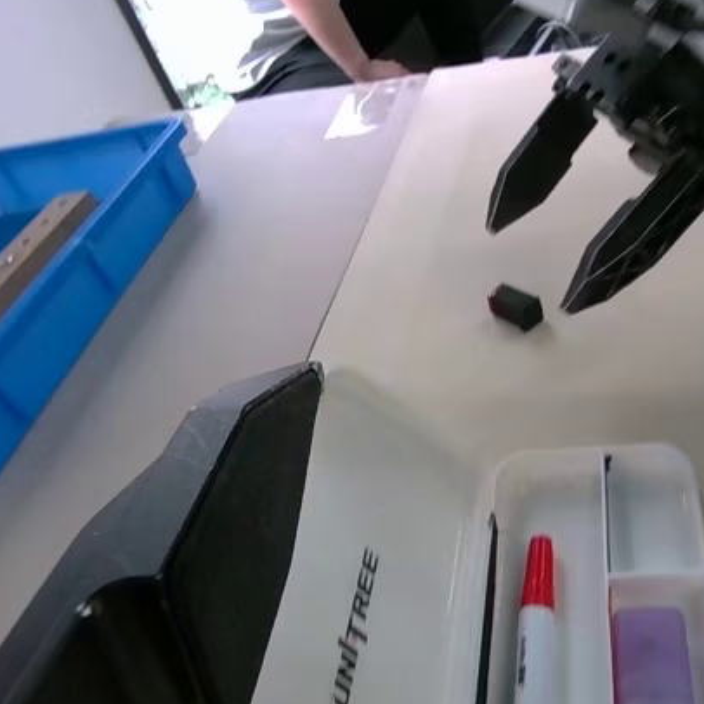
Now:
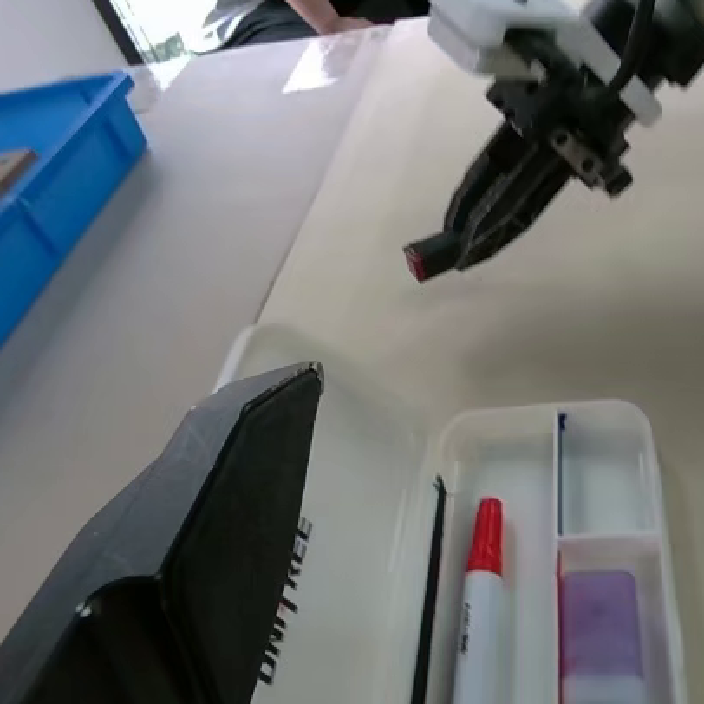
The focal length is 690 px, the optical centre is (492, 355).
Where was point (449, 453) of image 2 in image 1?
[502, 492]
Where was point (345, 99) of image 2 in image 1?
[386, 145]
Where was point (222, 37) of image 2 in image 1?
[255, 77]
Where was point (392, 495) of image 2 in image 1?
[449, 531]
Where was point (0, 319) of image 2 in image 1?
[64, 355]
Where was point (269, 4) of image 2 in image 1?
[301, 47]
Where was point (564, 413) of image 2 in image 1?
[610, 455]
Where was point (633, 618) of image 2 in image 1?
[684, 654]
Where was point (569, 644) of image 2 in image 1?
[623, 678]
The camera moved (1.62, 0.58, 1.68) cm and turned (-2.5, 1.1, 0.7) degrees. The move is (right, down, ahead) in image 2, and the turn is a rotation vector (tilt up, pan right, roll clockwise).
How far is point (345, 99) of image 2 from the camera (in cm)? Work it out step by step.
Match in image 1: (386, 145)
Lens distortion: small
Corrected for the turn = (386, 145) rotated by (2.5, -1.1, -0.7) degrees = (368, 112)
Shift in x = 368 - 345 = 23 px
Pixels from centre = 368 - 492 = -124 px
Depth = (focal length * move right - pixels from centre * move ahead) / shift = (690 * 1.62 - (-124) * 1.68) / 23 = (1117.8 - (-208.32)) / 23 = 1326.12 / 23 = 57.7 cm
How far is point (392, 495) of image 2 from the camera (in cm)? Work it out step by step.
Match in image 1: (449, 531)
Lens distortion: small
Corrected for the turn = (449, 531) rotated by (2.5, -1.1, -0.7) degrees = (438, 500)
Shift in x = 438 - 392 = 46 px
Pixels from centre = 438 - 492 = -54 px
Depth = (focal length * move right - pixels from centre * move ahead) / shift = (690 * 1.62 - (-54) * 1.68) / 46 = (1117.8 - (-90.72)) / 46 = 1208.52 / 46 = 26.3 cm
